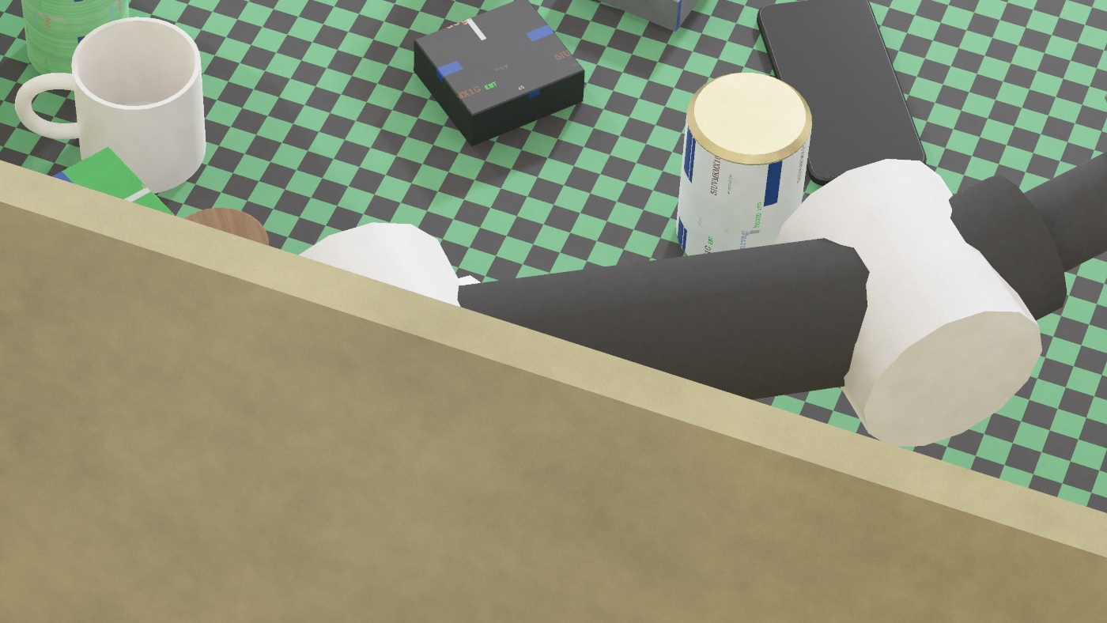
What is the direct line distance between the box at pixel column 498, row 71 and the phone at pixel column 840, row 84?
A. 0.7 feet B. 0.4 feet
A
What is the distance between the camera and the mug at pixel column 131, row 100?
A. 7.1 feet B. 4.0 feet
A
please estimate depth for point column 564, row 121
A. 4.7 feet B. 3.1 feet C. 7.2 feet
C
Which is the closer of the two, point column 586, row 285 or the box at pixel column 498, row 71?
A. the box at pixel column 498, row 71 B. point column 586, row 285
B
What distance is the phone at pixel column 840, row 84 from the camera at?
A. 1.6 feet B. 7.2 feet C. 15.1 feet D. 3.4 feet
B
